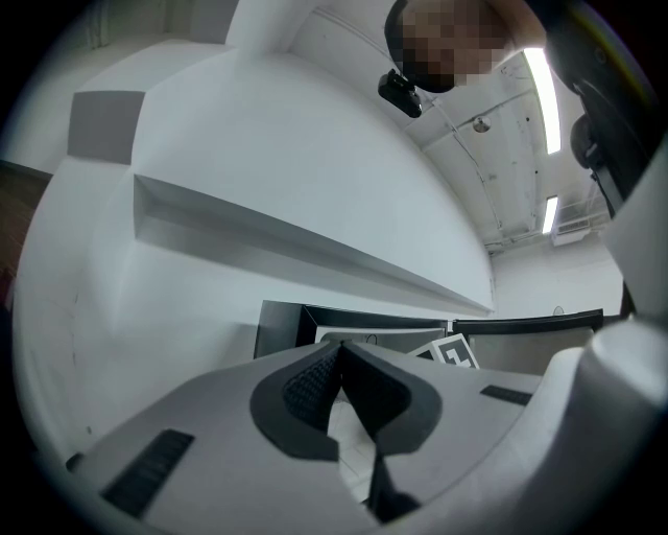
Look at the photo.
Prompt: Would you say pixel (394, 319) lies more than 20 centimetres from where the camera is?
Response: yes

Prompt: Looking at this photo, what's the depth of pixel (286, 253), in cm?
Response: The camera is 61.0 centimetres from pixel (286, 253).

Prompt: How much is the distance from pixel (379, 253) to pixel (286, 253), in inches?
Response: It's about 15.5 inches.

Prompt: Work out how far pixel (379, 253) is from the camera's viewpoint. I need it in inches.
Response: It's 26.6 inches away.

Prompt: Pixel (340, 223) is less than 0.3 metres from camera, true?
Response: no

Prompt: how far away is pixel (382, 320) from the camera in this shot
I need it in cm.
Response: 23.1 centimetres from the camera.

